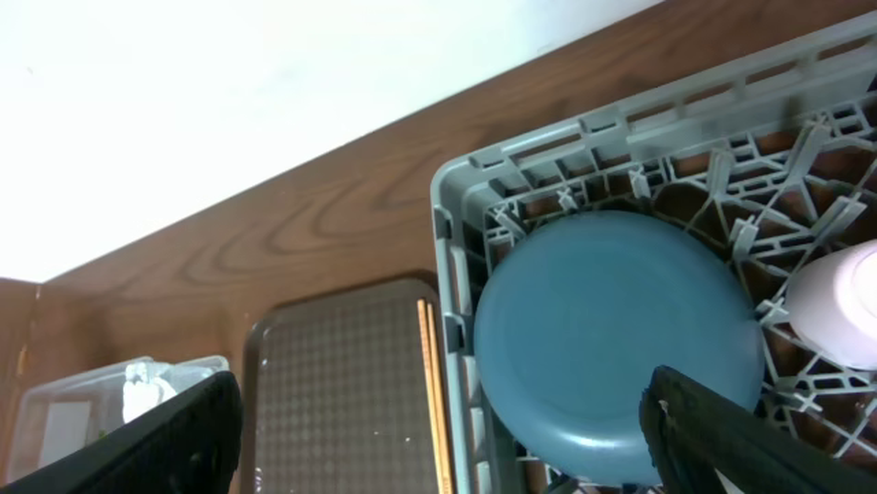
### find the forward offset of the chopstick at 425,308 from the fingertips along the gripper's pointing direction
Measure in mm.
336 mm.

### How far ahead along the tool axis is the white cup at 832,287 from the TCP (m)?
0.140 m.

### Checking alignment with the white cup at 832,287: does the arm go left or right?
Right.

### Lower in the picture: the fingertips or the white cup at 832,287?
The fingertips.

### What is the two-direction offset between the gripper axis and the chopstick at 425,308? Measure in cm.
1.2 cm left and 19.0 cm down.

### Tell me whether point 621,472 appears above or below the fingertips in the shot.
Below.

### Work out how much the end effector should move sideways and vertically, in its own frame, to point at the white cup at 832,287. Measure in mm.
218 mm right and 51 mm down.

